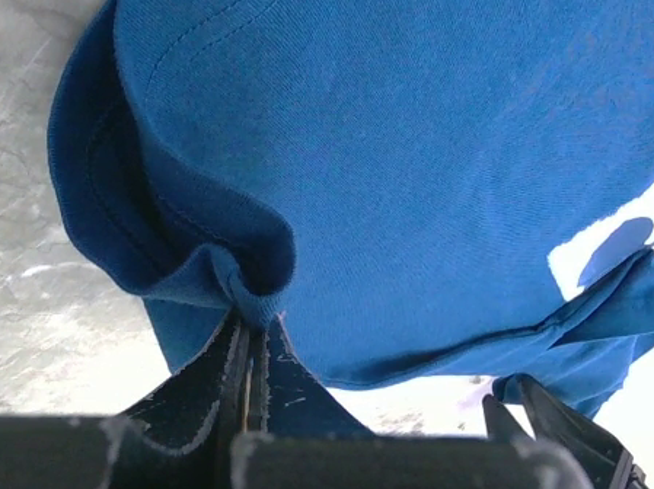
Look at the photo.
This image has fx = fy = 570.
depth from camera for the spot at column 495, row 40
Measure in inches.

7.1 in.

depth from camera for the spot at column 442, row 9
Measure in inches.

6.4 in.

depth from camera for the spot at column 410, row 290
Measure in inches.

10.7 in.

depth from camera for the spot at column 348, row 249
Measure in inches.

8.8 in.

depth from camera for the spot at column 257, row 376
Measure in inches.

3.8 in.

